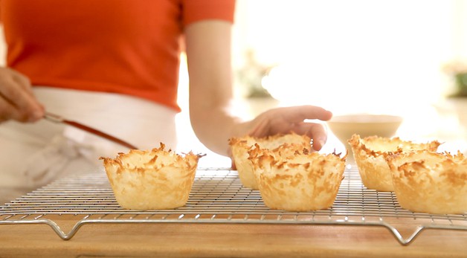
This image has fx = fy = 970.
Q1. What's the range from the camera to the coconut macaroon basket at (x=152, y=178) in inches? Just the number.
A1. 29.6

